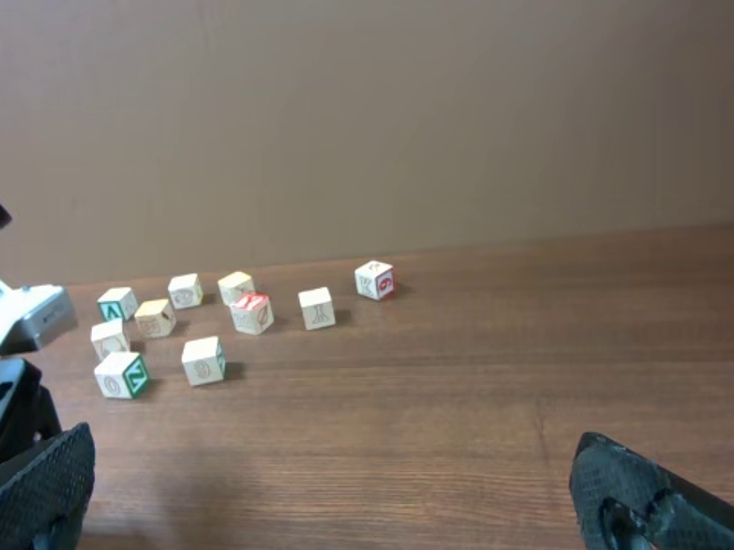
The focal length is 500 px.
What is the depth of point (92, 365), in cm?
49.7
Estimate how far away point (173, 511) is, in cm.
31.9
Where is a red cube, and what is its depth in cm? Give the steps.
Position in the image: (253, 310)
Edges: (231, 313), (272, 313)
Size in pixels = 272 − 231 = 41 px
Physical size ≈ 4.1 cm
Distance = focal length × physical size / size in pixels = 500 × 4.1 / 41 = 50.0 cm
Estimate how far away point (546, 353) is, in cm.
39.9
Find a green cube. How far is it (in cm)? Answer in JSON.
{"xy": [115, 306], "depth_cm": 57.0}
